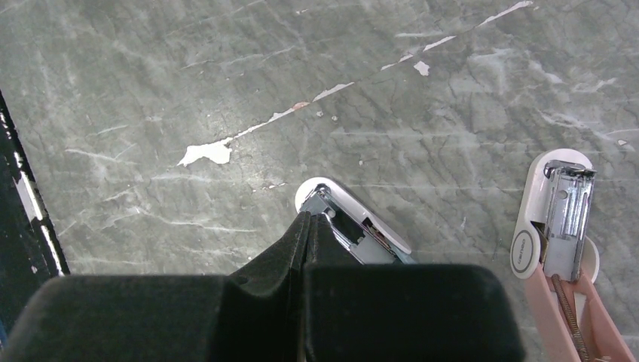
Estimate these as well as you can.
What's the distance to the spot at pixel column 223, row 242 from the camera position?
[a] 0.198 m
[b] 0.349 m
a
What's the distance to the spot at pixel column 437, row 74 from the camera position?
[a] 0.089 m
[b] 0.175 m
b
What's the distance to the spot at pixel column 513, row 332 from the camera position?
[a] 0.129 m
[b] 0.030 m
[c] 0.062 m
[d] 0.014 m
b
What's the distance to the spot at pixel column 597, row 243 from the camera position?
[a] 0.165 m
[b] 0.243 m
a
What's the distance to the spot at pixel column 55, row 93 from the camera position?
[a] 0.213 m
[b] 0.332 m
a
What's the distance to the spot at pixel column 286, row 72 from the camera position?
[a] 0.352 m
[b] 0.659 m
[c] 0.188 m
c
